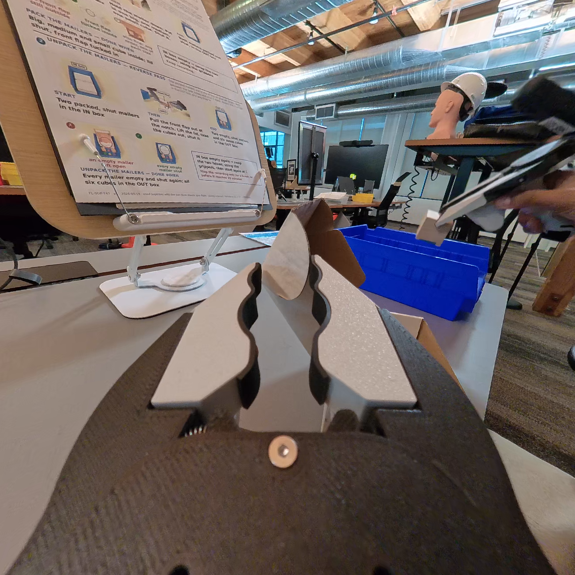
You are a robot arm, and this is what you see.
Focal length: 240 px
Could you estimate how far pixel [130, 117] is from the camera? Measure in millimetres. 292
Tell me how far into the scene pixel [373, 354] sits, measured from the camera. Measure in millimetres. 77
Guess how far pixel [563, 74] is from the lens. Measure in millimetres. 3951
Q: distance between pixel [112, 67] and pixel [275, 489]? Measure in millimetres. 436
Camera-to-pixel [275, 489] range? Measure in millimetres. 45
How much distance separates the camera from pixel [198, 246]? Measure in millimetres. 691
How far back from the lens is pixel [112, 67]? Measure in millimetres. 287
